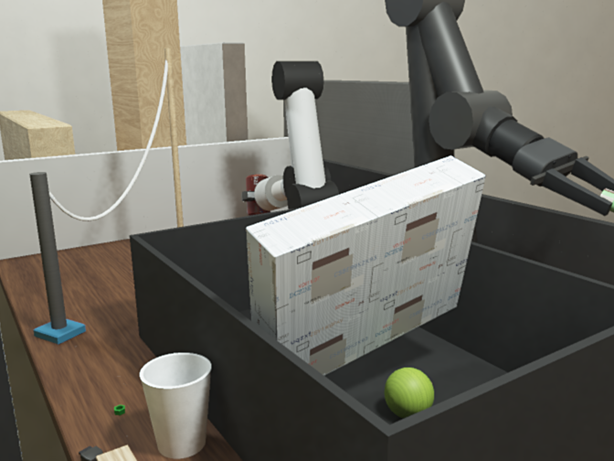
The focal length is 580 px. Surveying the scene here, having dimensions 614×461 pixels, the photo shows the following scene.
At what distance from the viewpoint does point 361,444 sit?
0.43 m

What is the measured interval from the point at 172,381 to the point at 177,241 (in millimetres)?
295

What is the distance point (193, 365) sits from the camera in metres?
0.67

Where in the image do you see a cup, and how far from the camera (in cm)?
(178,403), 60.9 cm

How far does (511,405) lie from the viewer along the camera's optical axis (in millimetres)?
472

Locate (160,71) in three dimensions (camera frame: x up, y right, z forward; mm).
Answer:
(464, -429, 1686)

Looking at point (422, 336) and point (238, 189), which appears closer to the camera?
point (422, 336)

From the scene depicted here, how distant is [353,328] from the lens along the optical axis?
0.68m

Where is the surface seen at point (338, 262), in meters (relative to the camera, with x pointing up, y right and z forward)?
(-0.034, 0.033, 0.599)

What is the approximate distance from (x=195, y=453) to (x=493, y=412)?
0.35 m

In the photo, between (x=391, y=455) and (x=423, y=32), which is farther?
(x=423, y=32)

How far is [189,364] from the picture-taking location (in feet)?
2.20

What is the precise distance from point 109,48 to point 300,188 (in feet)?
3.51

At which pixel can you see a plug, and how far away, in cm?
(89, 454), 63.0 cm

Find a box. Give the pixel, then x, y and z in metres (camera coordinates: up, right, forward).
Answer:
[364, 262], at (-0.035, 0.062, 0.623)

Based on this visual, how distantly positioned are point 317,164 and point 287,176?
13.3 cm

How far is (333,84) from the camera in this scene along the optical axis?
1.87m

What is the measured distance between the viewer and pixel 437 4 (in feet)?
3.10

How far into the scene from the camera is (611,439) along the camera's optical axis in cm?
59.0
